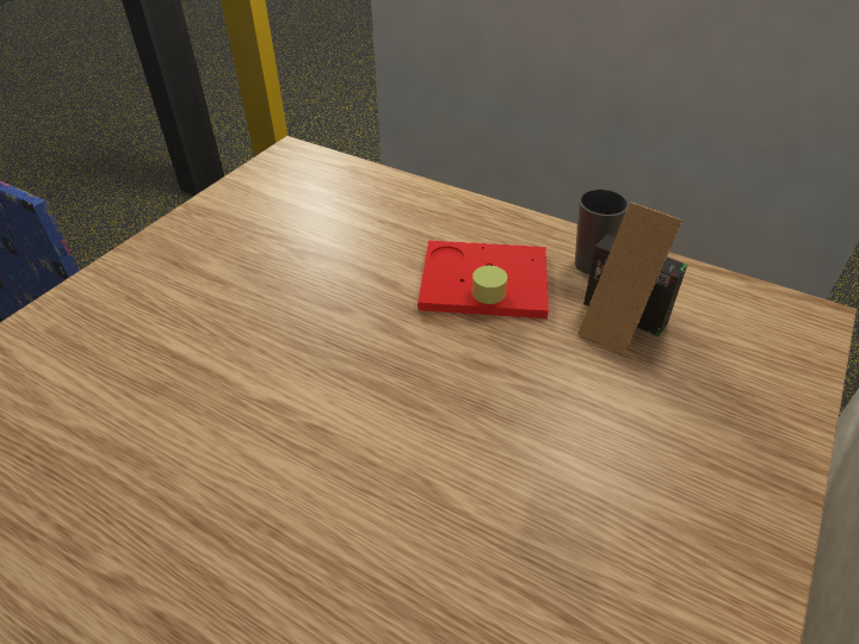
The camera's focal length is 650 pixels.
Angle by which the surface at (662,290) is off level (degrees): 90
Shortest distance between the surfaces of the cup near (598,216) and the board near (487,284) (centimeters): 4
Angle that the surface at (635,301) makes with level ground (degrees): 61
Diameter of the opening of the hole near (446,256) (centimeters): 5
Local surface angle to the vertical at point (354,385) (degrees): 90
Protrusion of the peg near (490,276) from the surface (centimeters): 3
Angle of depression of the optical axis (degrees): 43
